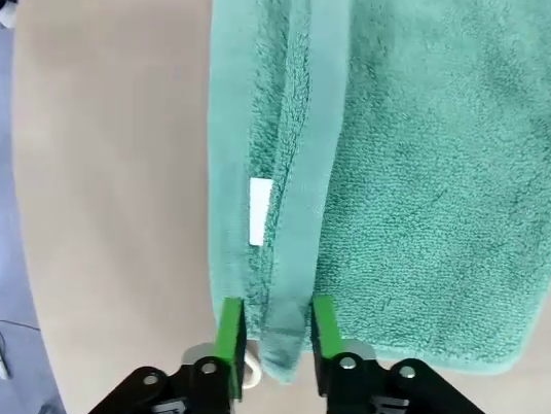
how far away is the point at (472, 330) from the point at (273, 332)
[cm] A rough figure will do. Approximately 10 cm.
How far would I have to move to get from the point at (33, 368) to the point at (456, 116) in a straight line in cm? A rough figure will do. Approximately 195 cm.
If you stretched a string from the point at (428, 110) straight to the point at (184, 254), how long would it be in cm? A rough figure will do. Approximately 13 cm.
